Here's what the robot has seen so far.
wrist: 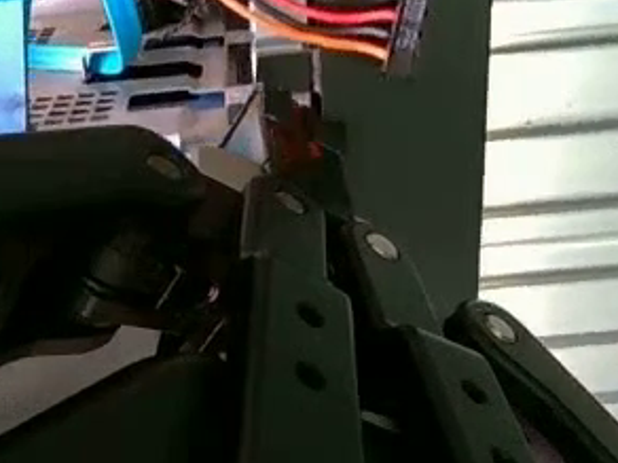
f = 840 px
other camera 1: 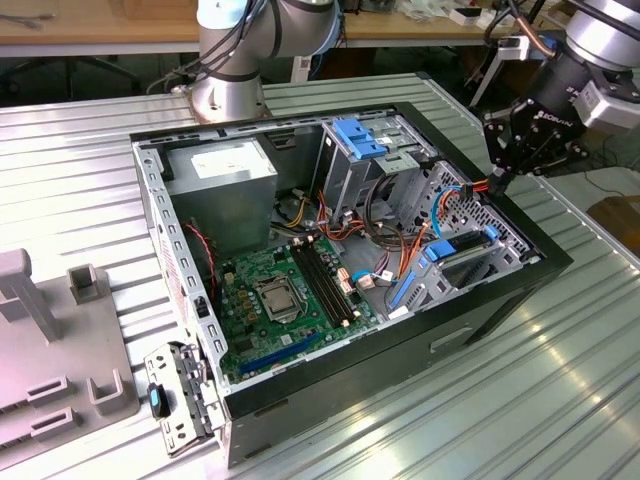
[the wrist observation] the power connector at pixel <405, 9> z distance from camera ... 15.6 centimetres
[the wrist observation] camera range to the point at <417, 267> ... 20.3 centimetres
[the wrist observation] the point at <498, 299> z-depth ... 42.6 centimetres
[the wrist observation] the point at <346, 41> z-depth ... 16.4 centimetres
